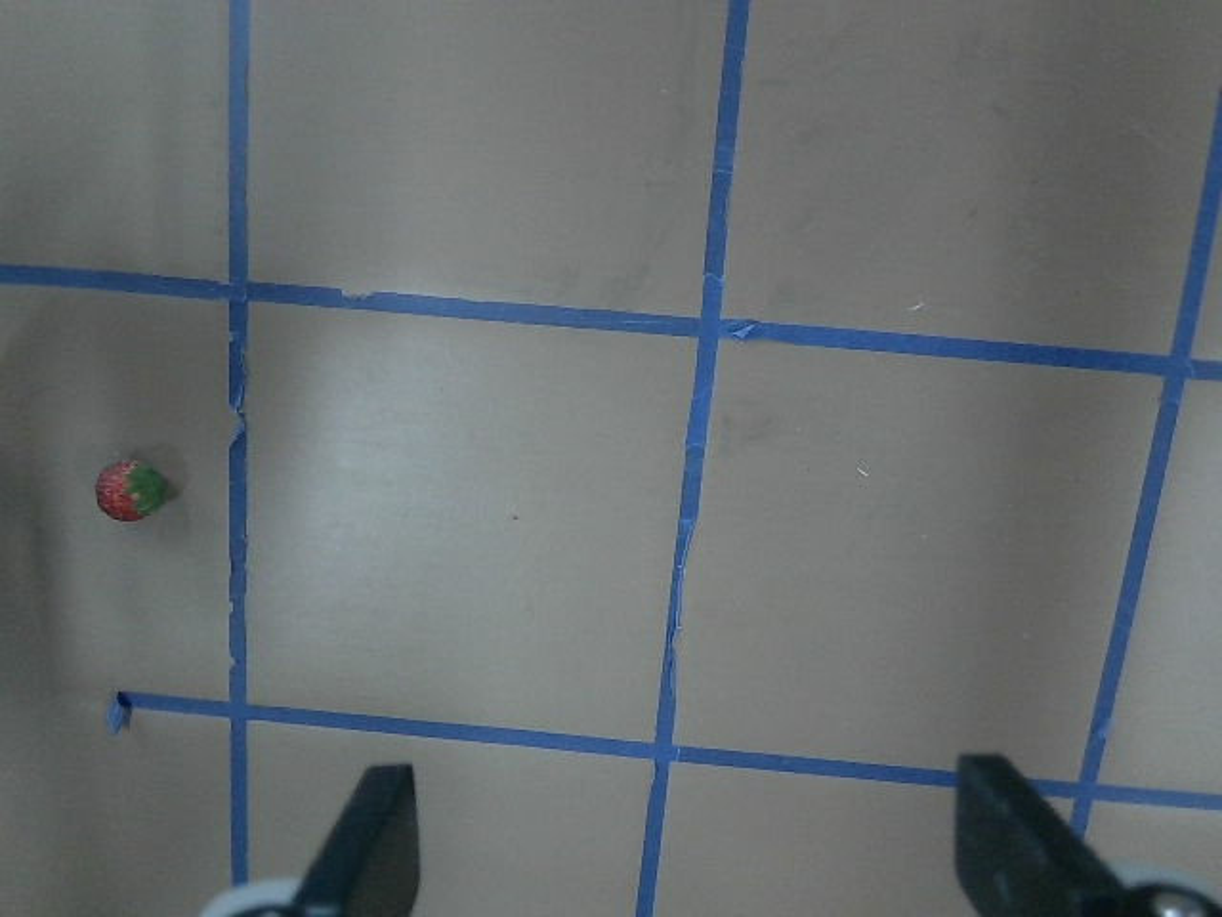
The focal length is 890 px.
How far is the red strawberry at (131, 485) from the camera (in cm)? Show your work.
Real size: about 3.1 cm
Opposite edges: (131, 461), (131, 520)
Size in pixels = 520 - 461 = 59 px
Depth = focal length * real size / size in pixels = 890 * 3.1 / 59 = 46.8 cm
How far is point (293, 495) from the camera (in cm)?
48.2
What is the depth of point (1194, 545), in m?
0.465
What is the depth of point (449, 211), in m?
0.448
